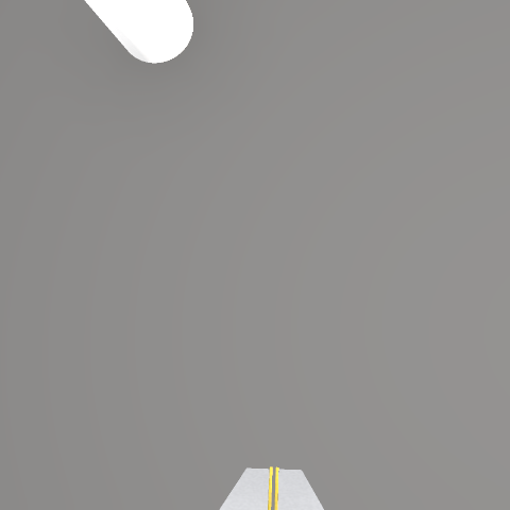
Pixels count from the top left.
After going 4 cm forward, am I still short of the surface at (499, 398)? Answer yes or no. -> yes
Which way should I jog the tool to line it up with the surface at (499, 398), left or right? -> right
